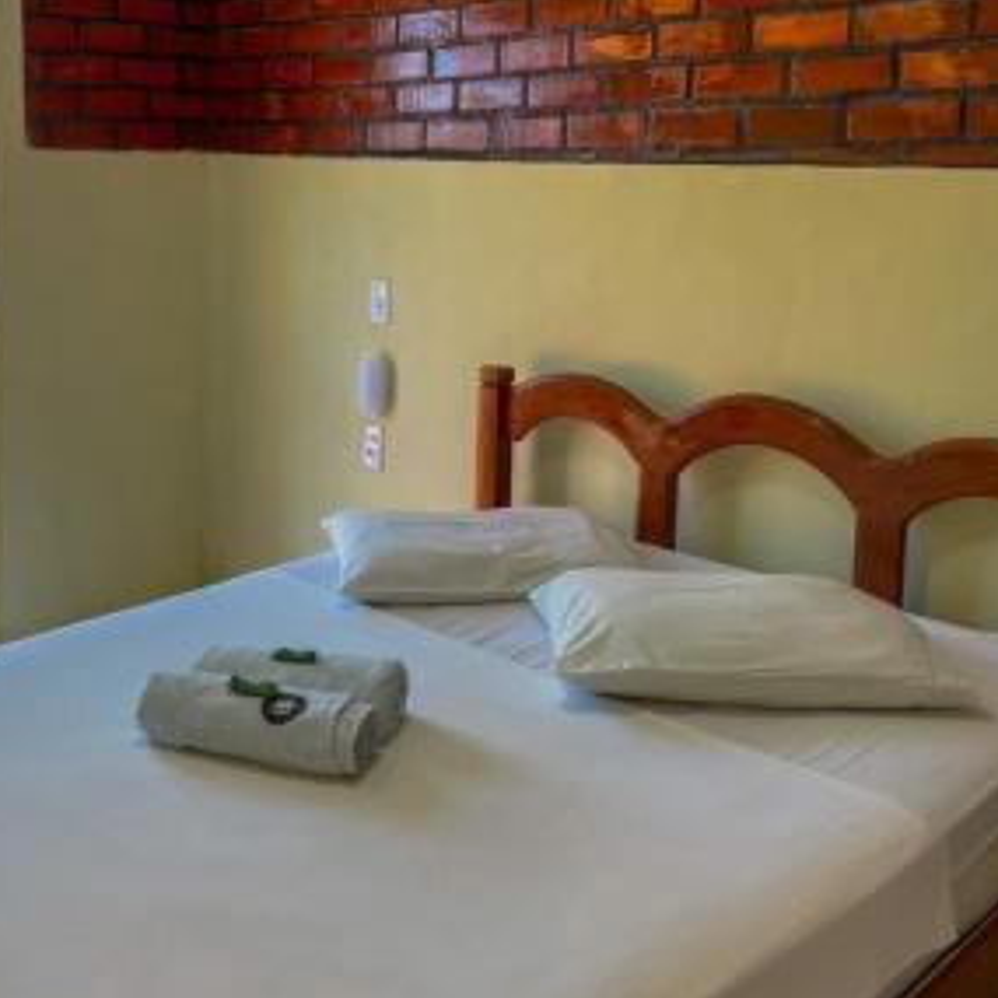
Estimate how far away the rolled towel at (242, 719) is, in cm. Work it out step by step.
Opposite edges: (137, 704), (377, 745)
Real size ≈ 33.7 cm
Size in the image = √((377 − 137)² + (745 − 704)²) = 243 px
Focal length ≈ 1310 px
Distance from the camera = focal length × real size / size in the image = 1310 × 33.7 / 243 = 181.7 cm
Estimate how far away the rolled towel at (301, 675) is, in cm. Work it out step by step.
Opposite edges: (211, 648), (401, 726)
Real size ≈ 30.4 cm
Size in the image = √((401 − 211)² + (726 − 648)²) = 205 px
Distance from the camera = focal length × real size / size in the image = 1310 × 30.4 / 205 = 194.3 cm
